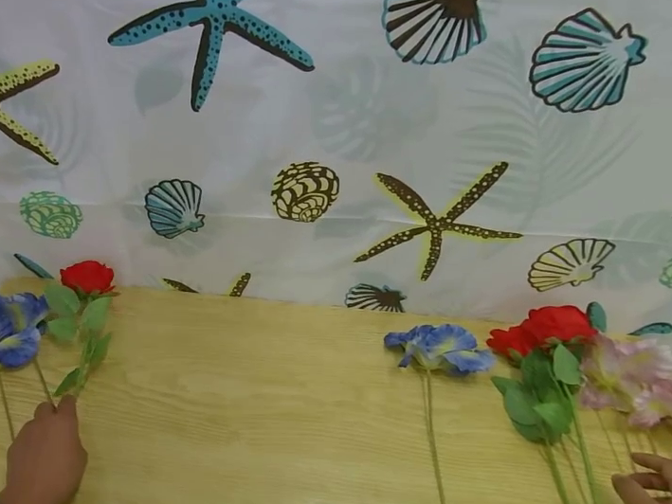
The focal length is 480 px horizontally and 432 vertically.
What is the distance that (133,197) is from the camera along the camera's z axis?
1.939 ft

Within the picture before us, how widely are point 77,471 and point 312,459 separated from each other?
0.857 ft

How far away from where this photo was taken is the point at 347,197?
61.2cm

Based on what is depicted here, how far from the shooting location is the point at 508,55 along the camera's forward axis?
49.5cm

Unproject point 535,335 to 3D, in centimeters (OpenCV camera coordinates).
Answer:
(25.1, 12.1, 68.4)

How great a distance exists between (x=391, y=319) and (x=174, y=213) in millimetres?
377

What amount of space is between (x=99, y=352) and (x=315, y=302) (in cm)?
33.6

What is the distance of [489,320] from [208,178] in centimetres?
47.7

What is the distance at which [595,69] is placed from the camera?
0.51 meters

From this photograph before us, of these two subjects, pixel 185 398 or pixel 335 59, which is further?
pixel 185 398

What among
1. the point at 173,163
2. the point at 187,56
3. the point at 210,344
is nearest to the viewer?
the point at 187,56

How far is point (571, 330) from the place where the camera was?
66.6 centimetres

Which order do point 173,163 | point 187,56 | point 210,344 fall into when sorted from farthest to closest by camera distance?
point 210,344 → point 173,163 → point 187,56

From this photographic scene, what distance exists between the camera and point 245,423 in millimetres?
569

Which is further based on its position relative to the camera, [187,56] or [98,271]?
[98,271]

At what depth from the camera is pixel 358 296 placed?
0.74 m

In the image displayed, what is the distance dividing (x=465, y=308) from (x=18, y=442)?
2.022ft

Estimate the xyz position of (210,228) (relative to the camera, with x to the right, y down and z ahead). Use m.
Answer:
(-0.170, -0.036, 0.634)

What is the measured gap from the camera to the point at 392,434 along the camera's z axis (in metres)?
0.60

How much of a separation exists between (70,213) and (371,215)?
406 millimetres

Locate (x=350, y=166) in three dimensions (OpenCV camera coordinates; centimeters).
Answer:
(1.5, -11.1, 57.8)

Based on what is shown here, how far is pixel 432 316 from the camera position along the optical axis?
0.77m

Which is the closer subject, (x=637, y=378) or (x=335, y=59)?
(x=335, y=59)
